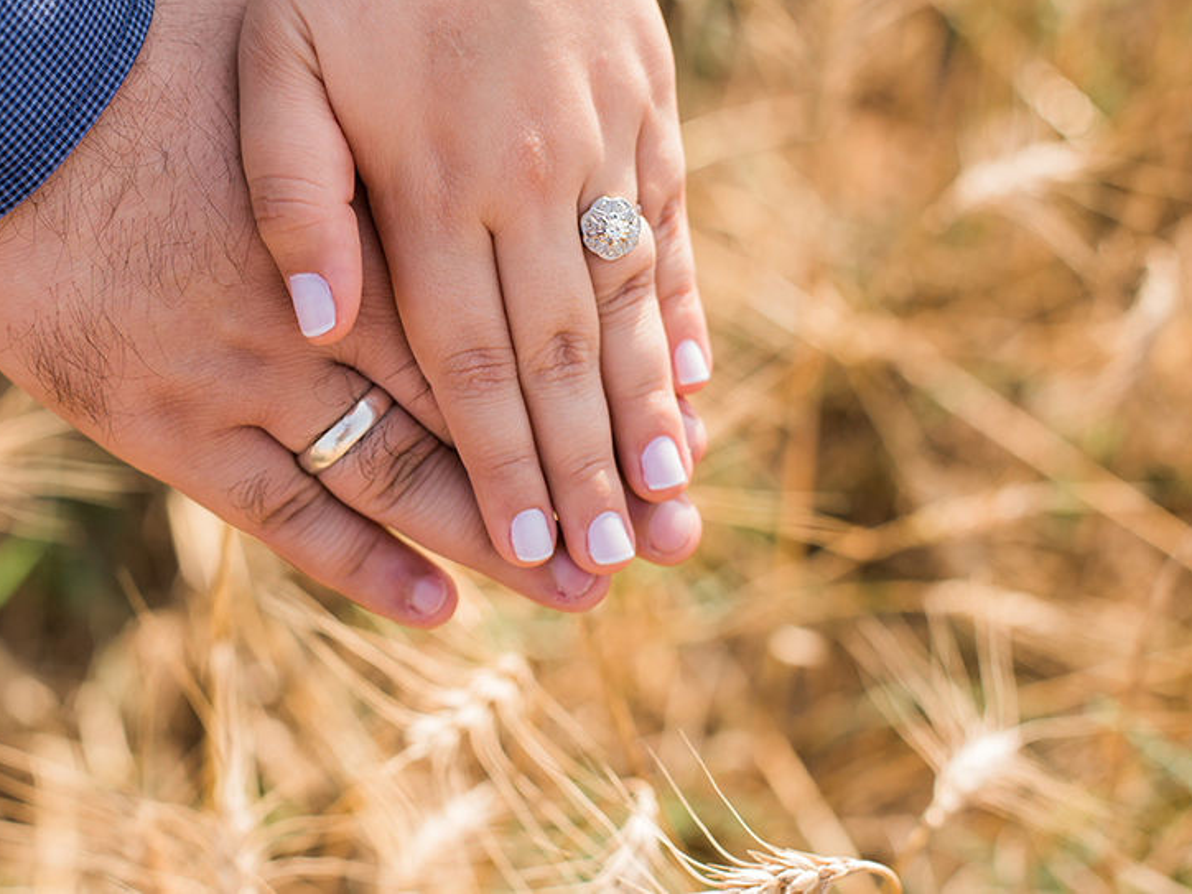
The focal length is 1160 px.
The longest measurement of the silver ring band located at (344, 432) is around 0.025 meters.
